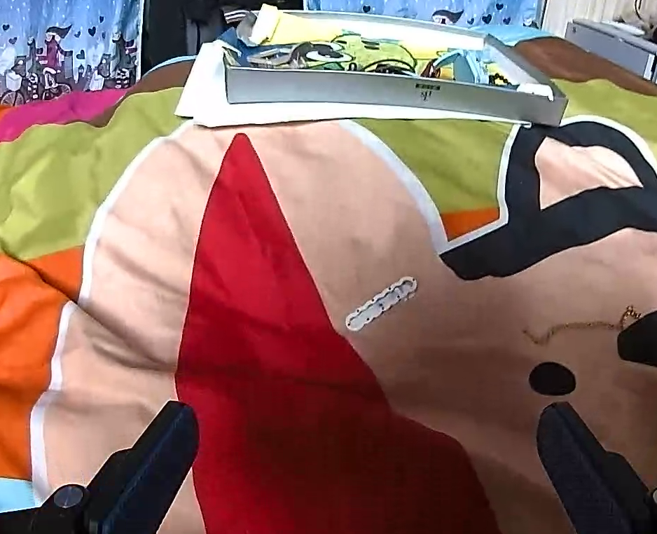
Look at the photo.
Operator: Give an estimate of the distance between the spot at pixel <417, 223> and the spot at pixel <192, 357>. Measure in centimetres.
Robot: ~19.5 cm
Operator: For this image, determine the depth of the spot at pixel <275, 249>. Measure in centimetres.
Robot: ~31.2 cm
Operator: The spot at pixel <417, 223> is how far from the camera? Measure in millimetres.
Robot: ~331 mm
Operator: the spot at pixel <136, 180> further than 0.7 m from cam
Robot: No
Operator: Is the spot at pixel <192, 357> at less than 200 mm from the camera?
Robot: No
